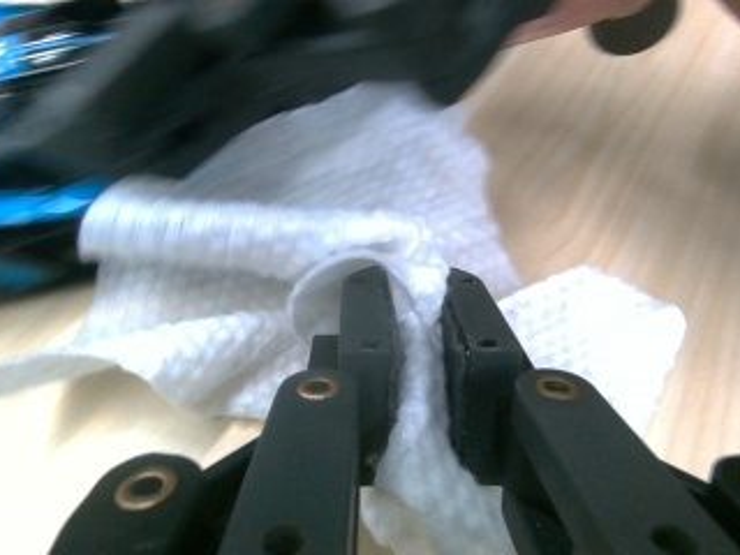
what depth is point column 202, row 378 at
Approximately 7.8 cm.
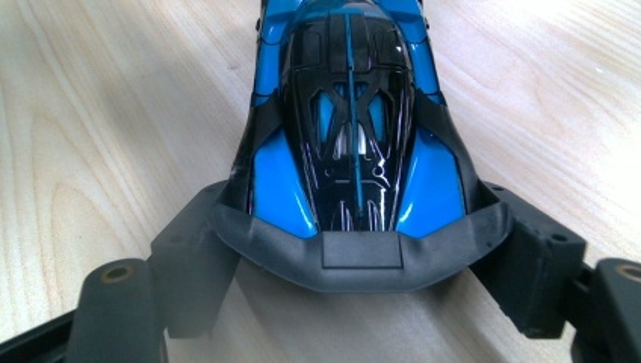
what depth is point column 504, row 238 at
Approximately 6.4 cm.
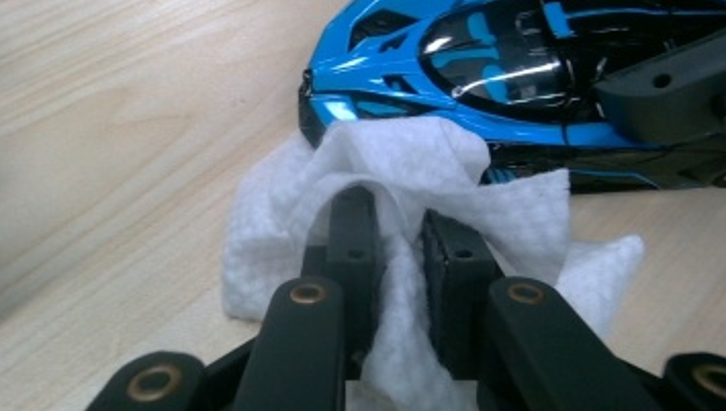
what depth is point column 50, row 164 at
Approximately 12.0 cm.
